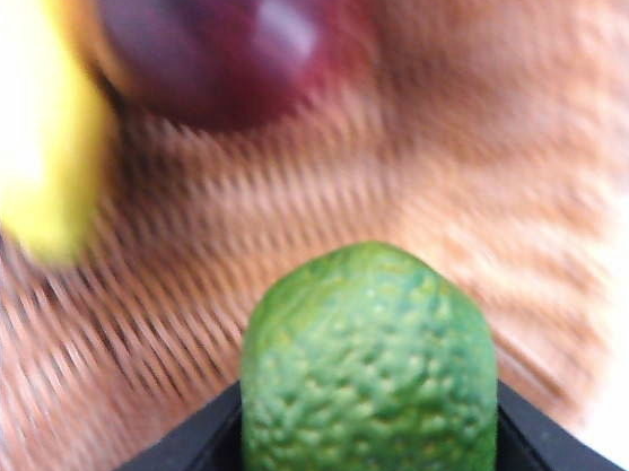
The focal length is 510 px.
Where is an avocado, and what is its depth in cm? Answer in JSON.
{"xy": [369, 387], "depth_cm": 7.8}
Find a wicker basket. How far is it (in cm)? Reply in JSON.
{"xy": [337, 215], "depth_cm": 18.1}
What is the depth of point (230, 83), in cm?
11.6
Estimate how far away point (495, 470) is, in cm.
9.8
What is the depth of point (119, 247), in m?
0.171
